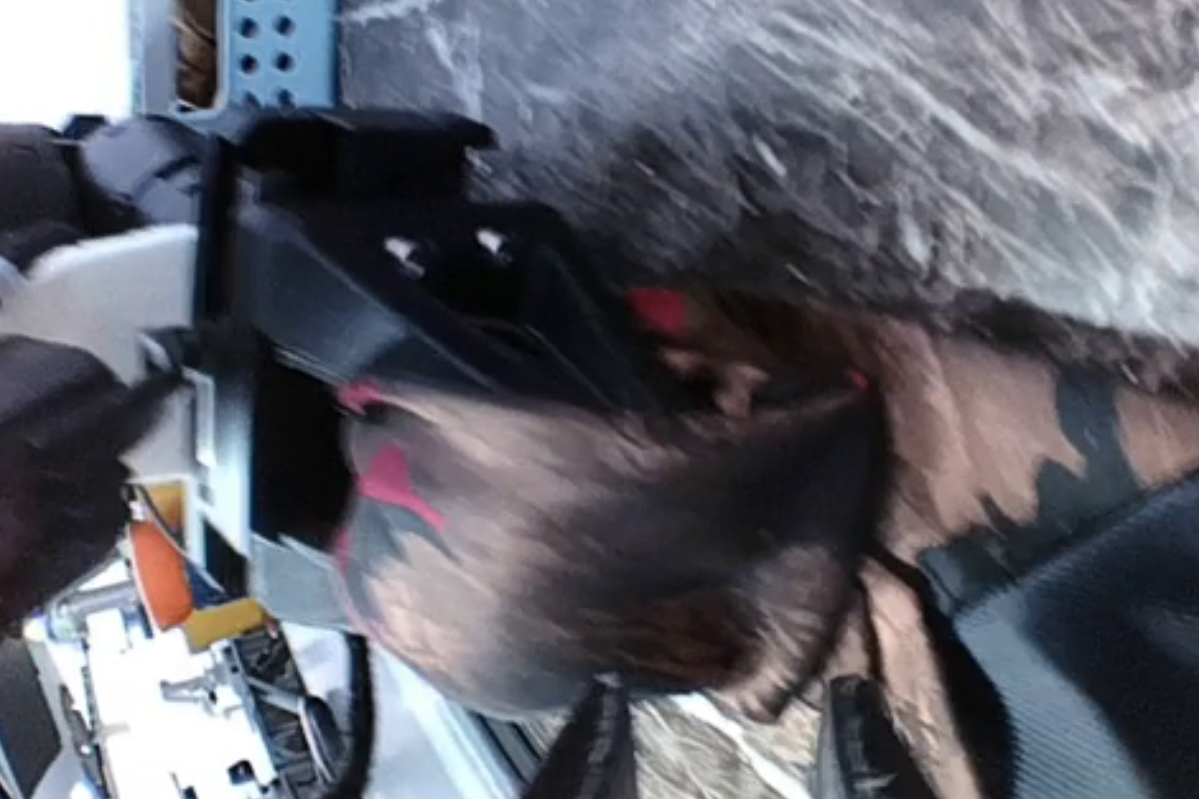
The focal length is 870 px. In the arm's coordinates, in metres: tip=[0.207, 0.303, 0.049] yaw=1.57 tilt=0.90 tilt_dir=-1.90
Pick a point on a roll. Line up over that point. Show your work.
Roll: at (619, 528)
Where the gripper would land: (938, 594)
Offset right in the image ~ -0.019 m
Offset up in the image ~ 0.018 m
Image right, in the arm's axes = (cos(yaw), sin(yaw)) = (cos(1.57), sin(1.57)) = (0.001, 1.000)
Image up, in the arm's axes = (-sin(yaw), cos(yaw)) = (-1.000, 0.001)
Move = offset right * image right + offset up * image up = -0.019 * (0.001, 1.000) + 0.018 * (-1.000, 0.001) = (-0.018, -0.019) m
Target = tip + move = (0.207, 0.303) + (-0.018, -0.019) = (0.189, 0.284) m
Distance to move = sqrt((-0.018)**2 + (-0.019)**2) = 0.026 m
Lined up before the move (within 0.02 m)? 0.026 >= 0.02, so no
